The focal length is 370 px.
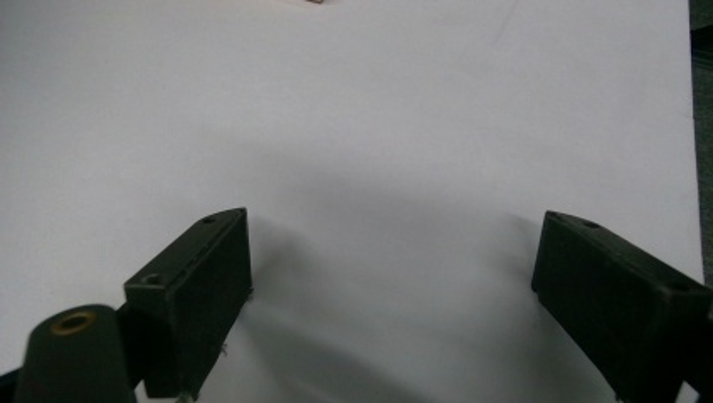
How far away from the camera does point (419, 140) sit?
0.448 ft

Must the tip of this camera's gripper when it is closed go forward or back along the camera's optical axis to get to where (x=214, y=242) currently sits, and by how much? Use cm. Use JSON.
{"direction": "back", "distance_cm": 3.6}

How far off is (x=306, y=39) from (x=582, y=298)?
13.9 centimetres

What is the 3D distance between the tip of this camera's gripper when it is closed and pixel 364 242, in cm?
1.2

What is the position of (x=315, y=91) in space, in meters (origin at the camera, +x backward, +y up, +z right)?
(-0.143, 0.043, -0.016)

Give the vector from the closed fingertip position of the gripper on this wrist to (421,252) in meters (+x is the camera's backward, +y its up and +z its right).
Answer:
(-0.009, -0.011, 0.013)

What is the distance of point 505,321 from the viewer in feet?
0.366

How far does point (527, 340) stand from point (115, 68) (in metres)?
0.187

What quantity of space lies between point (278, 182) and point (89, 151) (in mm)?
74

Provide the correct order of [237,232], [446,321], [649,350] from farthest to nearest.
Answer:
[446,321] → [237,232] → [649,350]

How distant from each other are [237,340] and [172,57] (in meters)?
0.121

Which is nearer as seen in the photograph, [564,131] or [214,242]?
[214,242]

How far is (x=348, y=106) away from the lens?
0.458ft

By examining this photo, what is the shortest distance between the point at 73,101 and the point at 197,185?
0.068 metres

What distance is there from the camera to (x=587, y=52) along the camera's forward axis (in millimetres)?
151

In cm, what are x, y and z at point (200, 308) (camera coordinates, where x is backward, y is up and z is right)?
(-6.9, -2.0, -2.9)

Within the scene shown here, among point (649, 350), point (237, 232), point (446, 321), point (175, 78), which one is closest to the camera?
point (649, 350)

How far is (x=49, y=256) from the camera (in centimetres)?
12.2

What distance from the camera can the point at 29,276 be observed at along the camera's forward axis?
11.7 cm

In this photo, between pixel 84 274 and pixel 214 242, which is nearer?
pixel 214 242

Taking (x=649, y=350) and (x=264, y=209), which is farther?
(x=264, y=209)

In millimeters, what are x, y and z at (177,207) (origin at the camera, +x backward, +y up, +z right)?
(-128, -2, -63)

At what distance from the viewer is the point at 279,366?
0.358 feet

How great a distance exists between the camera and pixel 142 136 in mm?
139

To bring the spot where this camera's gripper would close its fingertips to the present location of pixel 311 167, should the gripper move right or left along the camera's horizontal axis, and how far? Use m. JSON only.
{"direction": "left", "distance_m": 0.025}

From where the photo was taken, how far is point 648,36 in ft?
0.506

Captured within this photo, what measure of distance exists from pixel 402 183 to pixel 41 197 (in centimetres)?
12.9
